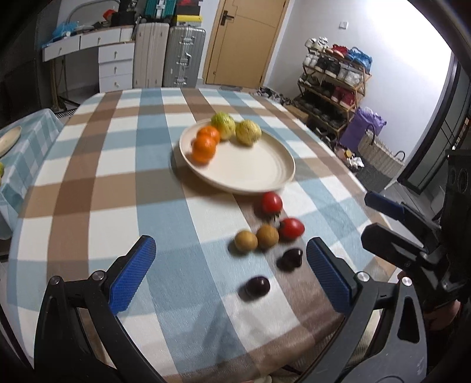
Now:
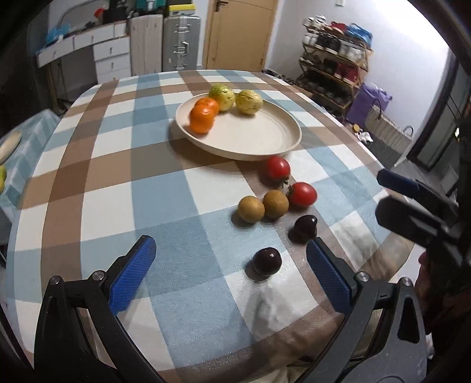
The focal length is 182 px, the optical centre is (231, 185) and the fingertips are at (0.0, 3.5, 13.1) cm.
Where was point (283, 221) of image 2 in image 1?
[273, 251]
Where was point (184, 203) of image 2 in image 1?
[186, 231]
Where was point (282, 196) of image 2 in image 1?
[273, 231]
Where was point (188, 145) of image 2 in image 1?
[190, 174]
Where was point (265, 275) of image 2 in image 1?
[255, 298]
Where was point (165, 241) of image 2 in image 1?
[170, 265]
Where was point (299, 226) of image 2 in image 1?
[287, 257]
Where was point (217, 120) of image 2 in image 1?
[217, 150]
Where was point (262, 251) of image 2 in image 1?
[254, 279]
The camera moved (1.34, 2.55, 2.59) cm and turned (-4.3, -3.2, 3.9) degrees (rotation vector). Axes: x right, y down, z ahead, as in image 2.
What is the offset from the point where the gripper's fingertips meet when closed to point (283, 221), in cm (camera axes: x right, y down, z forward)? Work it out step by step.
In image 1: (273, 251)
Lens distortion: too large to triangulate
Estimated depth ≈ 21.2 cm
Right of the camera ≈ 6.4 cm
Down from the camera ≈ 4.4 cm
From the fingertips = (right, down, depth) − fingertips = (6.4, 4.4, 21.2) − (0.0, 3.5, 13.1) = (6.4, 0.9, 8.1) cm
Would closing now pinch that exact spot? no
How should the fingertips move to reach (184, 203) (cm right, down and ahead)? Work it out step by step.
In image 1: (186, 231)
Lens distortion: small
With the camera's turn undone = (186, 231) rotated by (4.3, 3.2, -3.9) degrees = (200, 219)
Disparity in x = 200 − 184 = 16 px
Pixels from centre = 200 − 231 = -31 px
Depth = (focal length × move right − pixels from centre × move ahead) ÷ disparity = (182 × 1.34 − (-31) × 2.59) ÷ 16 = (243.88 − (-80.29)) ÷ 16 = 324.17 ÷ 16 = 20.3 cm
Right of the camera = (x − centre x) × depth ÷ focal length = (184 − 231) × 20.3 ÷ 182 = -5.2 cm
Down from the camera = (y − centre y) × depth ÷ focal length = (203 − 185) × 20.3 ÷ 182 = 2.0 cm
From the fingertips = (right, down, depth) − fingertips = (-5.2, 2.0, 20.3) − (0.0, 3.5, 13.1) = (-5.2, -1.5, 7.2) cm
Would closing now pinch that exact spot? no
